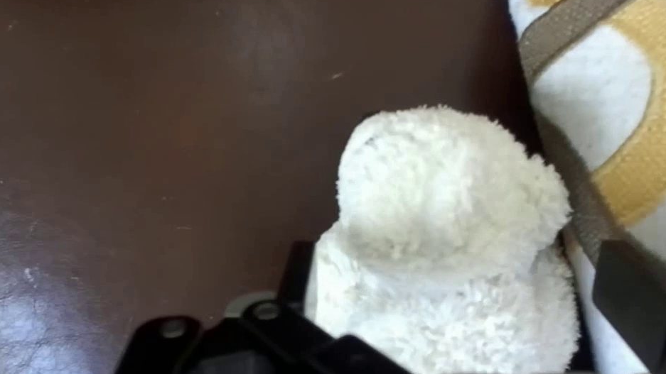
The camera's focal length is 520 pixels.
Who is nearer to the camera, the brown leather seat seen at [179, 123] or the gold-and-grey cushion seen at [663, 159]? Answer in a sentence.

Depth-wise, of the brown leather seat seen at [179, 123] and the gold-and-grey cushion seen at [663, 159], the nearer is the gold-and-grey cushion.

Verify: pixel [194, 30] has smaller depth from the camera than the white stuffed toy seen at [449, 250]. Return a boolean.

False

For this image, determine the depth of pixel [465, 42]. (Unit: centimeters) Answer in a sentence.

Pixel [465, 42] is at a depth of 23.3 cm.

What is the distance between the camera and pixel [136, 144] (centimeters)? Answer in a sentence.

Looking through the camera, pixel [136, 144] is about 22.3 cm away.

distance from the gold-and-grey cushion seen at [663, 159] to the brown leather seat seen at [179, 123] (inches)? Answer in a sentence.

The estimated distance from the brown leather seat seen at [179, 123] to the gold-and-grey cushion seen at [663, 159] is 7.1 in.

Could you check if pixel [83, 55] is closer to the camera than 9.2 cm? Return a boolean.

False

